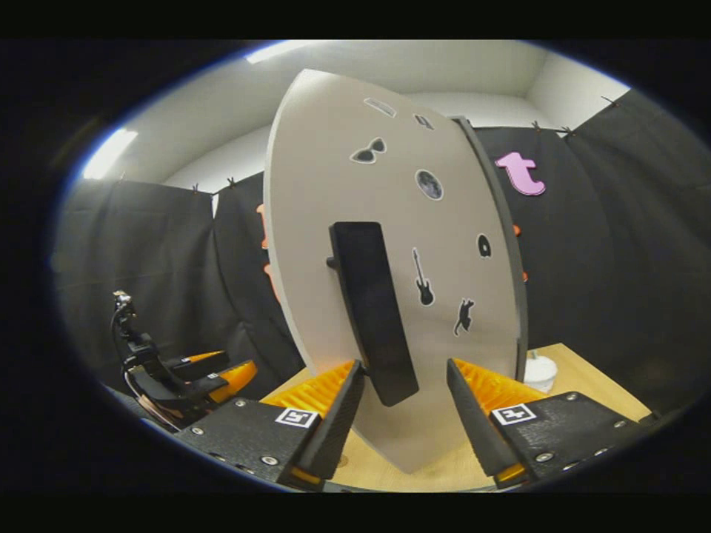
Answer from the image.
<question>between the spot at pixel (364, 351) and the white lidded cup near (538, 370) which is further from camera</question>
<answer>white lidded cup near (538, 370)</answer>
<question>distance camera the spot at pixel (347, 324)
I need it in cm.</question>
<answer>16.1</answer>
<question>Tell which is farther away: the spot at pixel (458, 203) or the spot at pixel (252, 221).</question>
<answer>spot at pixel (252, 221)</answer>
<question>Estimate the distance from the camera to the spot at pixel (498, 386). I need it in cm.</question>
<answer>8.4</answer>
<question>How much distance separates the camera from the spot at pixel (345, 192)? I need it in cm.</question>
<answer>18.2</answer>
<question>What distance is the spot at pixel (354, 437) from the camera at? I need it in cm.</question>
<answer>58.2</answer>
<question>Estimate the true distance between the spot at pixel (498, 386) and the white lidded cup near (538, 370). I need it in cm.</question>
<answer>62.4</answer>
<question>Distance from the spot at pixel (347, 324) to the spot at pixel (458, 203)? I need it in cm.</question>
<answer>23.4</answer>
